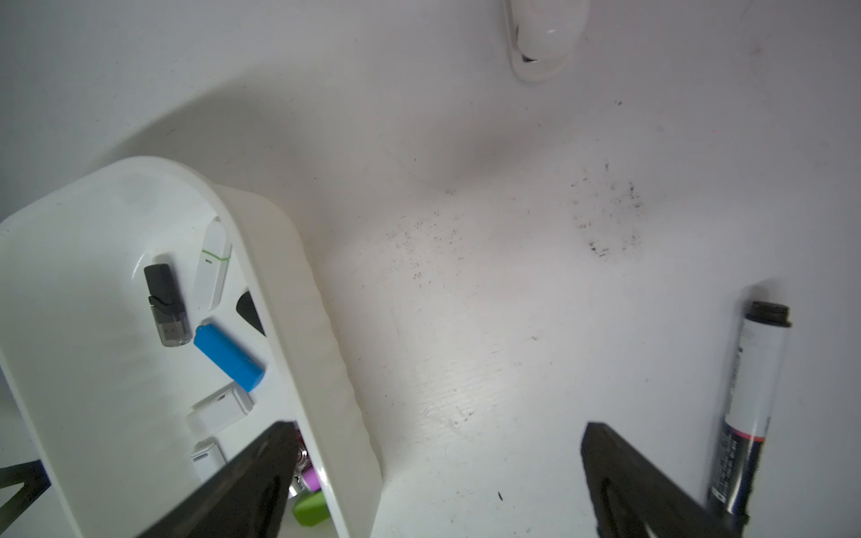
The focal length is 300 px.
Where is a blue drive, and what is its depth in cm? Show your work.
Position in the image: (213, 342)
Edge pixels: (197, 328), (258, 384)
Apparent size = √((258 - 197)² + (384 - 328)²) = 83 px
Real size ≈ 5.4 cm
Distance from the camera = focal length × real size / apparent size = 300 × 5.4 / 83 = 19.5 cm
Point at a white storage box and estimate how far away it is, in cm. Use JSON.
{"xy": [106, 389], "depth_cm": 19.9}
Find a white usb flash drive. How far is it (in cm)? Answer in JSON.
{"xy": [216, 245], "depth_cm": 20.2}
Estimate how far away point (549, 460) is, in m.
0.190
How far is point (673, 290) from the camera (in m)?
0.167
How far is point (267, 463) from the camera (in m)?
0.086
